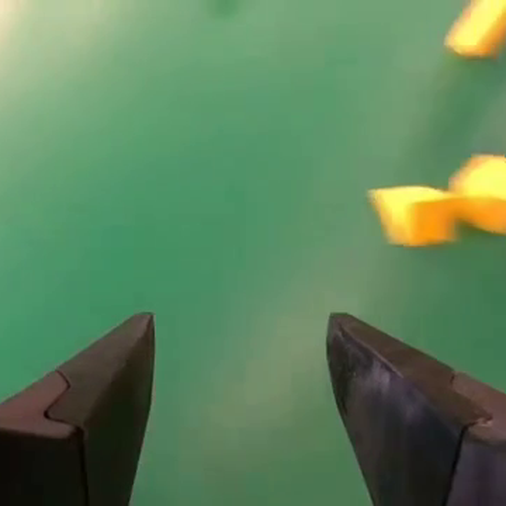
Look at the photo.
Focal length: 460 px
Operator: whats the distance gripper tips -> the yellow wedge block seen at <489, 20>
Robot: About 0.363m straight-line.
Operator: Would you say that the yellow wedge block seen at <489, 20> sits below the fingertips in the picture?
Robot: No.
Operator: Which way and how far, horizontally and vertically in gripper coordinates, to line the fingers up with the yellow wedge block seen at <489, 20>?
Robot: The gripper should go 0.202m right and 0.107m up.
